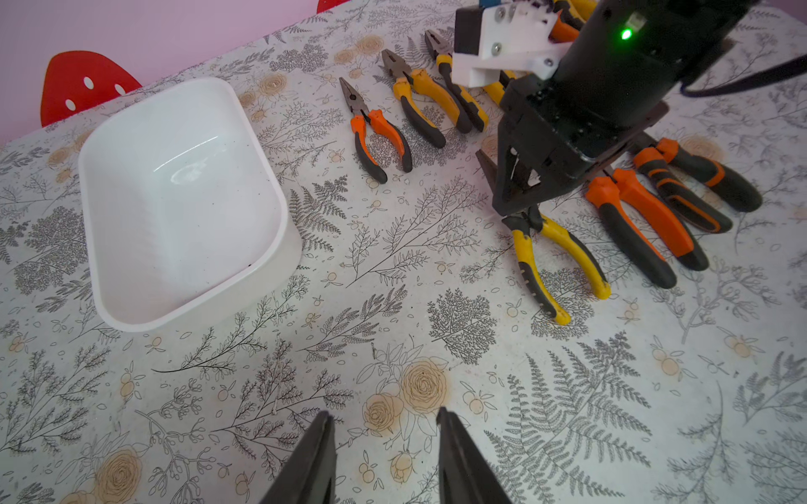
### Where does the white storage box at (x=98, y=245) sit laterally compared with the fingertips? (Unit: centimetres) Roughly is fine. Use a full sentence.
Seen from the wrist camera, the white storage box at (x=98, y=245) is offset from the fingertips by 25 centimeters left.

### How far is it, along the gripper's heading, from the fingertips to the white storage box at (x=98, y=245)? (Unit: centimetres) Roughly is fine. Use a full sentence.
Counting only the direction the gripper points, the white storage box at (x=98, y=245) is ahead of the jaw tips by 15 centimeters.

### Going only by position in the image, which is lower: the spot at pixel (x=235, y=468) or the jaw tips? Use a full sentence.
In the image, the spot at pixel (x=235, y=468) appears lower than the jaw tips.

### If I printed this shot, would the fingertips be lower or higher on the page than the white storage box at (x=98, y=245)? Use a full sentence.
In the shot, the fingertips appear lower than the white storage box at (x=98, y=245).

